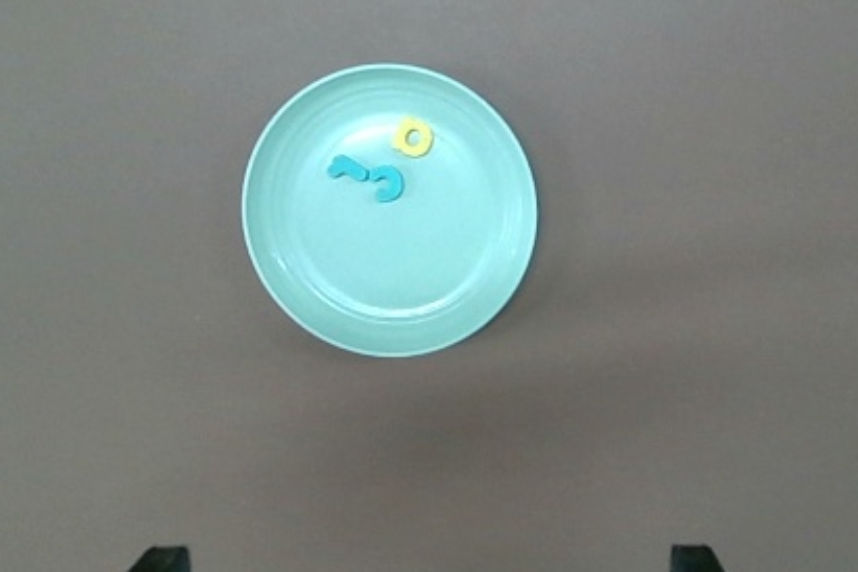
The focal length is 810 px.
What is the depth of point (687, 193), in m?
0.565
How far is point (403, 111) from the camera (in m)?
0.545
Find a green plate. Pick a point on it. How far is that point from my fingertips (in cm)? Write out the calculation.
Where the fingertips would meet: pixel (433, 563), depth ≈ 16.4 cm
Green plate: pixel (391, 264), depth ≈ 56.6 cm
Forward = object depth − fingertip depth = 56.6 − 16.4 = 40.2 cm
Right of the fingertips ≈ -5.5 cm
Down from the fingertips ≈ -5.8 cm
Total distance = √(forward² + right² + down²) = √(40.2² + (-5.5)² + (-5.8)²) = 41.0 cm
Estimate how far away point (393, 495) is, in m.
0.604
